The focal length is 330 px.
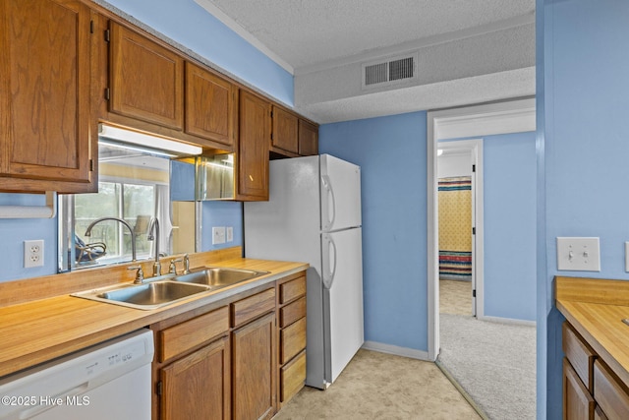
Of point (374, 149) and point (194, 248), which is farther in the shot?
point (374, 149)

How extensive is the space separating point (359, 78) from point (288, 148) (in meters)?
0.81

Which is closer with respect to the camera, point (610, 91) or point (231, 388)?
point (610, 91)

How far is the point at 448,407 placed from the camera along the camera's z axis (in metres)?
2.19

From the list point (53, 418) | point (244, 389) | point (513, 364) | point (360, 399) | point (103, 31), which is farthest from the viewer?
point (513, 364)

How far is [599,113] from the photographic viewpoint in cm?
126

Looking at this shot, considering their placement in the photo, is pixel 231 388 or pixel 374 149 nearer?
pixel 231 388

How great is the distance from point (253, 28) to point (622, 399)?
2.49 meters

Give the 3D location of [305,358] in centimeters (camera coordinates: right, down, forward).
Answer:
(-7, 110, 246)

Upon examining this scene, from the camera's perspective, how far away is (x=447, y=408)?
2.18m

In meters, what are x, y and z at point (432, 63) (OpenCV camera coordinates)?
(0.84, -1.04, 2.36)

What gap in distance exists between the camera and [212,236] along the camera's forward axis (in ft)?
8.14

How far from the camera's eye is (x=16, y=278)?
4.63ft

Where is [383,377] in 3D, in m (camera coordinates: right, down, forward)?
(0.54, 1.31, 2.60)

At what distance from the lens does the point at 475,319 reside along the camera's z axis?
392 centimetres

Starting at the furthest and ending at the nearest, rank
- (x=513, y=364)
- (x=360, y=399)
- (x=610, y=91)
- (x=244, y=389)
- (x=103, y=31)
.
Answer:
(x=513, y=364) → (x=360, y=399) → (x=244, y=389) → (x=103, y=31) → (x=610, y=91)

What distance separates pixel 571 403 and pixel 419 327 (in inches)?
70.6

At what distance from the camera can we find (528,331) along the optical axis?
3.51 m

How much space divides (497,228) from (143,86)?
3.75 meters

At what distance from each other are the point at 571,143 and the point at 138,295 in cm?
212

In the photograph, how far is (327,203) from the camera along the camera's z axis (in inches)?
95.7

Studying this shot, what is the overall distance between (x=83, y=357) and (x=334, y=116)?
264 centimetres

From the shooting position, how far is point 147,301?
1.82m
